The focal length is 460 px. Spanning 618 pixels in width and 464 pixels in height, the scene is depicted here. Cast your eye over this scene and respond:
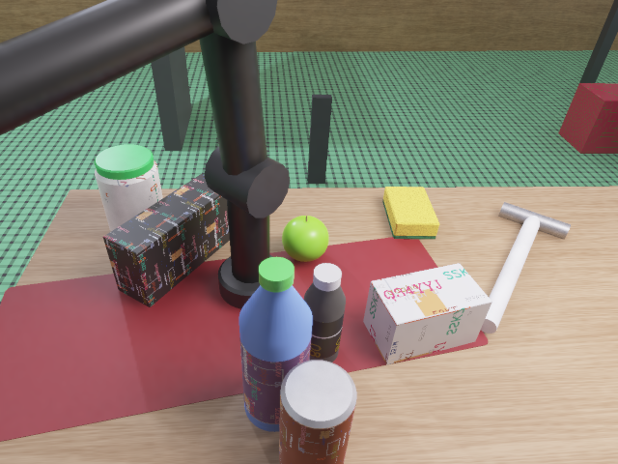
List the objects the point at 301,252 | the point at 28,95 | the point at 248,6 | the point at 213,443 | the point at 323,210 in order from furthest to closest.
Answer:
the point at 323,210 > the point at 301,252 > the point at 213,443 > the point at 248,6 > the point at 28,95

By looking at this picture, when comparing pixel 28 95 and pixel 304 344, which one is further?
pixel 304 344

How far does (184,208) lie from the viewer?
0.633m

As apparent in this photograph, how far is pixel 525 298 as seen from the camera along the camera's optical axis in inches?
26.28

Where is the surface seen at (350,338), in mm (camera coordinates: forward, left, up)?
(593, -53, -137)

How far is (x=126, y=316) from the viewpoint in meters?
0.603

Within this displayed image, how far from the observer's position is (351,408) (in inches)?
15.24

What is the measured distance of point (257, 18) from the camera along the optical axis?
400 mm

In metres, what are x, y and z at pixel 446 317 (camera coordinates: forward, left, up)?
(0.541, -0.161, -0.100)

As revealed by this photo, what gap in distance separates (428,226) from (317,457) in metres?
0.438

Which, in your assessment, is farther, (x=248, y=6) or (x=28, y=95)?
(x=248, y=6)

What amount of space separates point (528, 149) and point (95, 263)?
8.305 feet

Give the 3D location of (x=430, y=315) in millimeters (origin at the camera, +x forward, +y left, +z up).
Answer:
(529, -139, -96)

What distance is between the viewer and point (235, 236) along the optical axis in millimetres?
569

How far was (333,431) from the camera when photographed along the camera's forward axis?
0.381m

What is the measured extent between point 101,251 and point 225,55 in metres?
0.415

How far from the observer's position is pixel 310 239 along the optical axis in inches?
26.03

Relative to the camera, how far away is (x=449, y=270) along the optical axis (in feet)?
1.940

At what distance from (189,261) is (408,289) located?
30.8 centimetres

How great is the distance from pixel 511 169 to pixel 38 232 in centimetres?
223.5

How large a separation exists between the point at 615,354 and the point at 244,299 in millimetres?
484

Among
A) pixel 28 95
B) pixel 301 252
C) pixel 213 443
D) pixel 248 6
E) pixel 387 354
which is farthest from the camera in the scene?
pixel 301 252

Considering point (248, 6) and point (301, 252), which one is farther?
point (301, 252)
